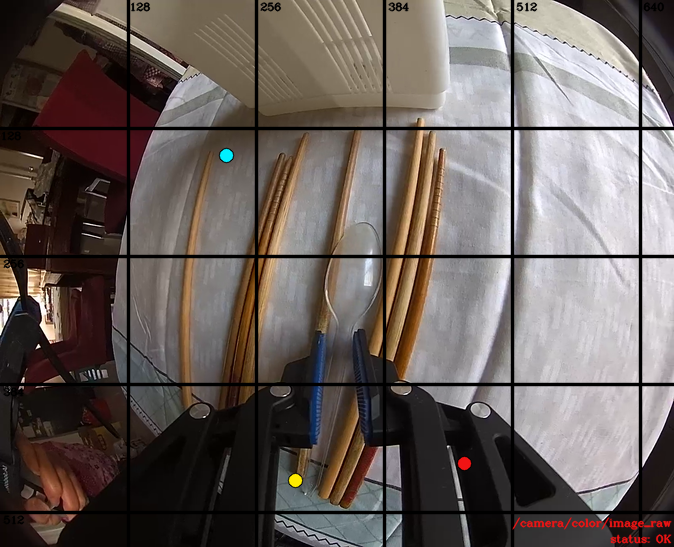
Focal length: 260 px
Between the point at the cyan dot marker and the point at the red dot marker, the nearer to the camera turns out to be the point at the red dot marker.
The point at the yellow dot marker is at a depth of 14 centimeters.
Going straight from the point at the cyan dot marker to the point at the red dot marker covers 23 centimeters.
